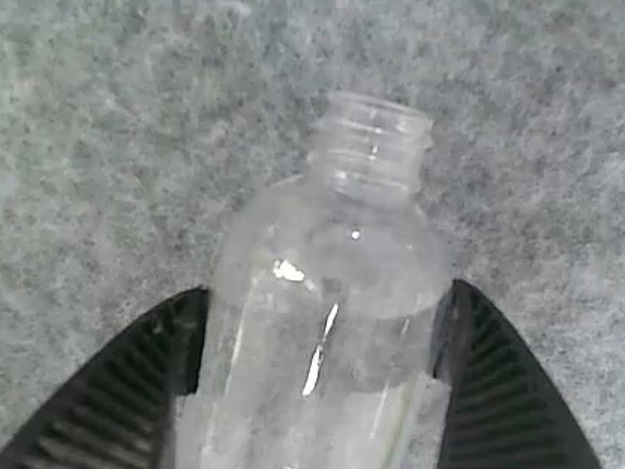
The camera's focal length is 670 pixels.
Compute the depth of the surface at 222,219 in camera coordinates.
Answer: 15.4cm
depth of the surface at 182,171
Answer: 14.9cm
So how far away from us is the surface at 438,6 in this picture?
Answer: 15.4cm
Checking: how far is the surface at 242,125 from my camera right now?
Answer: 14.9cm
